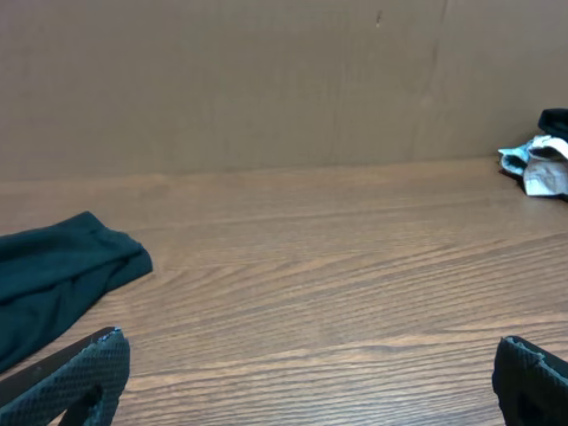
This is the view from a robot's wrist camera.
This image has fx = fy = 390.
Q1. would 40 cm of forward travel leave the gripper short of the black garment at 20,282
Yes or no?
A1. No

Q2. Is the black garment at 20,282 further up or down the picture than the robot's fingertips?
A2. In the picture, the black garment at 20,282 appears further up.

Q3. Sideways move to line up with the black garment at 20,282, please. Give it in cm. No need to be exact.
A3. Close to 25 cm left.

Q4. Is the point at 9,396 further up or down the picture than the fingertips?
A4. The point at 9,396 is further down in the picture.

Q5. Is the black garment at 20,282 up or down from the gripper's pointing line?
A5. Go down.

